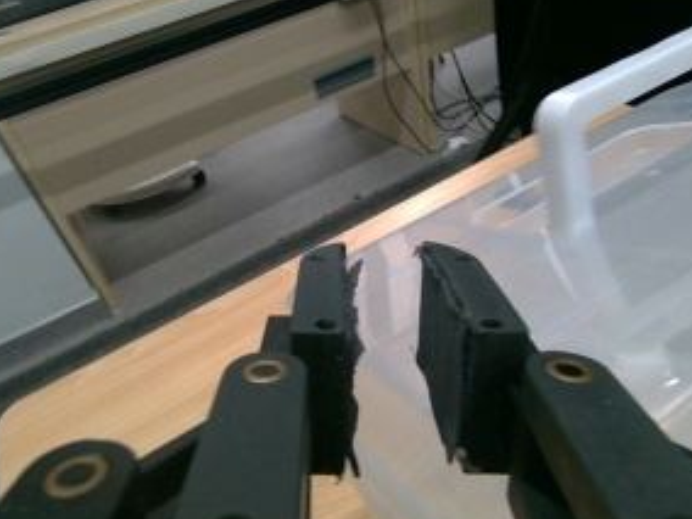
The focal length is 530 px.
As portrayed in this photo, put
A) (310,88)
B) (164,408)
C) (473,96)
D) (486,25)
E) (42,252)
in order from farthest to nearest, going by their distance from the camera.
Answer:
1. (473,96)
2. (486,25)
3. (310,88)
4. (42,252)
5. (164,408)

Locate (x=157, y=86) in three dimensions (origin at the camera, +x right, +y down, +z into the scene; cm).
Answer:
(-47.7, -43.7, 131.4)

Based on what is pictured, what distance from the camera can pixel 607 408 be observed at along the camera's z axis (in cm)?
6.4

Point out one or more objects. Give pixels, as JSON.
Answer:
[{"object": "lid", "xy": [666, 332]}, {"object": "handle", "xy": [654, 69]}]

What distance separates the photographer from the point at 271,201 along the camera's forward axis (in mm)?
1826

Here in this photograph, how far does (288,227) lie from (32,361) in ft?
2.679

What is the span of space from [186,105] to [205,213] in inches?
20.57

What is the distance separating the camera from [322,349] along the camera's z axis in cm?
7.7

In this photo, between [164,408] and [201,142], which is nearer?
[164,408]

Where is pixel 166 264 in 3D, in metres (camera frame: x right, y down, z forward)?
(-0.564, 0.015, 1.647)

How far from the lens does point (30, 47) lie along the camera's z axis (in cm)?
110.7

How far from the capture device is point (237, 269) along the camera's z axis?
61.62 inches

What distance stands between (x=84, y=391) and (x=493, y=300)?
473mm

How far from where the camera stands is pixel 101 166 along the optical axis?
1.326 meters

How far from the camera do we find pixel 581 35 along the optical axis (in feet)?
4.519

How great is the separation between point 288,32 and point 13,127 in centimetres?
73.4

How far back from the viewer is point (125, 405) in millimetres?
444

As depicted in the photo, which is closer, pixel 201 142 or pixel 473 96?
pixel 201 142
